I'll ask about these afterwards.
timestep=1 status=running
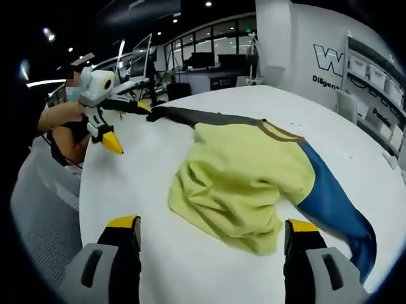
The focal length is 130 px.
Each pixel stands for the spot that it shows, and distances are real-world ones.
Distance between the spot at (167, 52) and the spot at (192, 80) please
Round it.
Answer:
440 cm
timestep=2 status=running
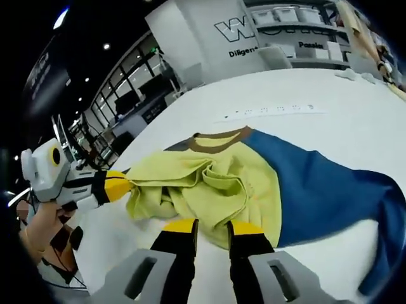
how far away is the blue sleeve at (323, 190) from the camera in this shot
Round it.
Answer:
11 cm
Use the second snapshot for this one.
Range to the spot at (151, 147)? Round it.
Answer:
42 cm
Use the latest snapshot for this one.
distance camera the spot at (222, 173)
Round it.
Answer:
17 cm
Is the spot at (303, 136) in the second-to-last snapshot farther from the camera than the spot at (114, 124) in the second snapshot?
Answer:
nope
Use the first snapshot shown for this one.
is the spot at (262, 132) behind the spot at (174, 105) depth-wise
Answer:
nope
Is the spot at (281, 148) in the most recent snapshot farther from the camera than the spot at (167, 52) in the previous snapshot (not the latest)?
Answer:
nope
